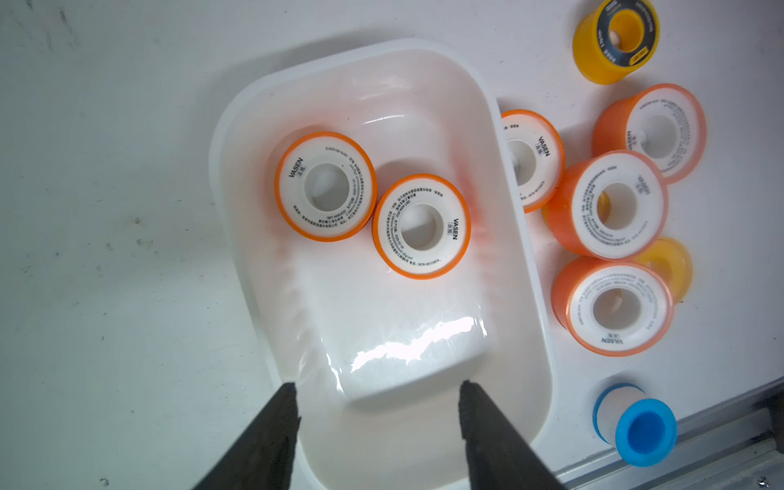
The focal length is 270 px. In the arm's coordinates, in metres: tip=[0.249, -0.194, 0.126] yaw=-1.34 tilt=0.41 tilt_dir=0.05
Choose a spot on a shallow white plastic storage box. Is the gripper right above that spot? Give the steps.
Shallow white plastic storage box: pixel (382, 322)
Where the gripper would land: (376, 298)
Offset right in the image ≈ 0.005 m
Offset up in the image ≈ -0.019 m
Image right, in the arm's axes = (cos(yaw), sin(yaw)) = (cos(-1.34), sin(-1.34)) = (0.229, -0.973)
Image up, in the arm's axes = (-sin(yaw), cos(yaw)) = (0.973, 0.229)
Move = offset right * image right + offset up * image up = 0.005 * (0.229, -0.973) + (-0.019) * (0.973, 0.229) = (-0.017, -0.009) m
Goal = tip + move = (0.249, -0.194) + (-0.017, -0.009) = (0.232, -0.203) m
Distance to move = sqrt((-0.017)^2 + (-0.009)^2) = 0.019 m
Lined up (within 0.02 m)? 0.019 < 0.02, so yes
